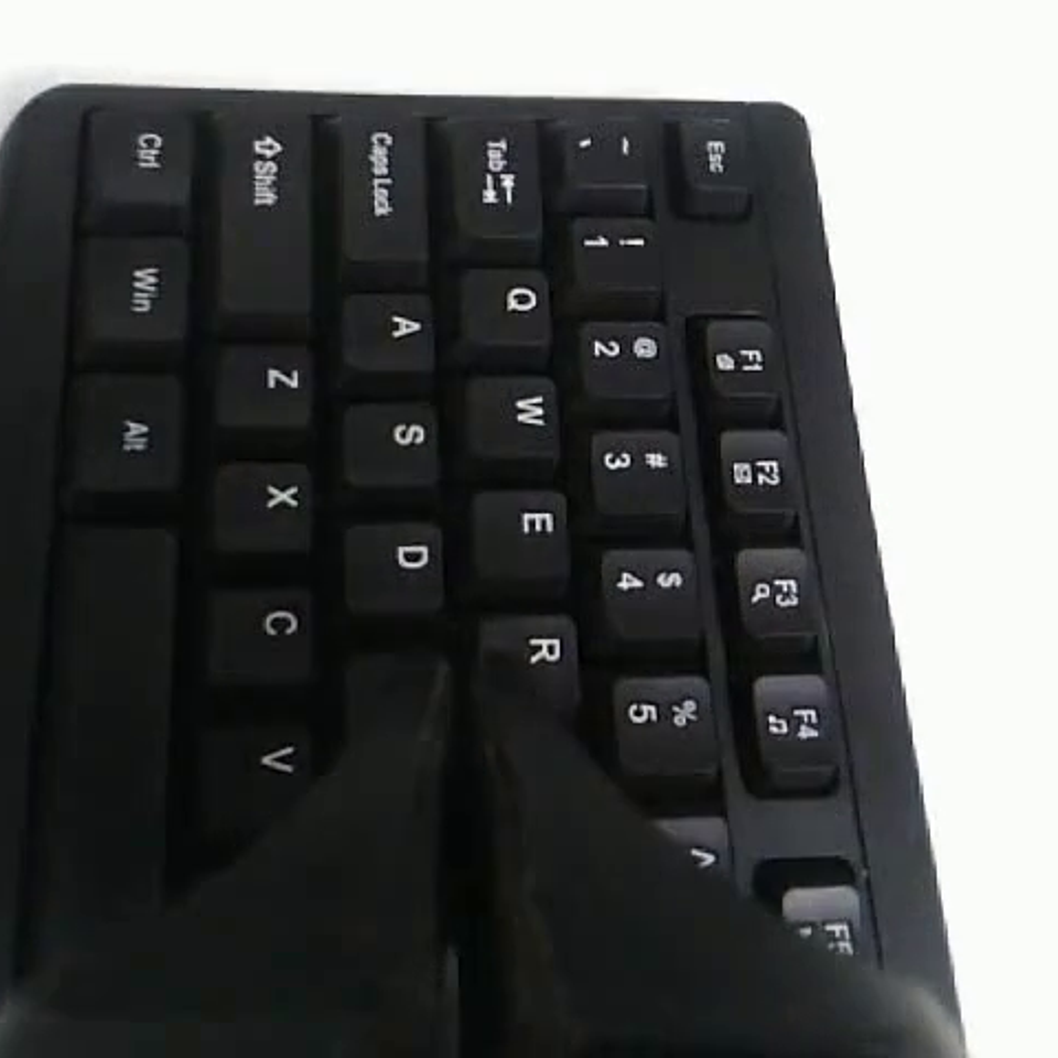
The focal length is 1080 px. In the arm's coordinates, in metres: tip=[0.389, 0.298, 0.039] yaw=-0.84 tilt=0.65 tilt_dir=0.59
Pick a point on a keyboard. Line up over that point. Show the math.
Keyboard: at (338, 380)
Going straight down, the gripper lands at: (430, 791)
Offset right in the picture ~ -0.015 m
Offset up in the picture ~ 0.060 m
Picture right, in the arm's axes = (cos(yaw), sin(yaw)) = (cos(-0.84), sin(-0.84)) = (0.667, -0.745)
Picture up, in the arm's axes = (-sin(yaw), cos(yaw)) = (0.745, 0.667)
Move = offset right * picture right + offset up * picture up = -0.015 * (0.667, -0.745) + 0.060 * (0.745, 0.667) = (0.035, 0.051) m
Target = tip + move = (0.389, 0.298) + (0.035, 0.051) = (0.424, 0.349) m
Distance to move = sqrt(0.035**2 + 0.051**2) = 0.062 m
Lined up already (within 0.02 m)? 0.062 >= 0.02, so no
